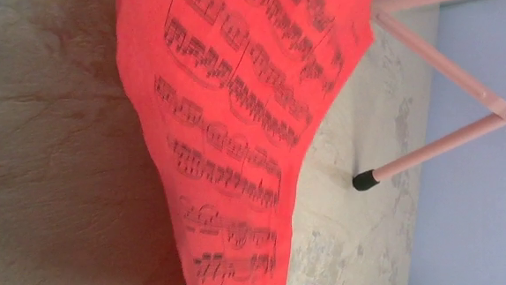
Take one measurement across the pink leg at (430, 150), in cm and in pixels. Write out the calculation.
Actual size ~ 14.7 cm
Edge pixels: (354, 185), (502, 118)
Size in pixels = sqrt((502 - 354)**2 + (185 - 118)**2) = 162 px
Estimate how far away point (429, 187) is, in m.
0.741
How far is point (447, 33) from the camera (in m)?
0.788
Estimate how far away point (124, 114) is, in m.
0.150
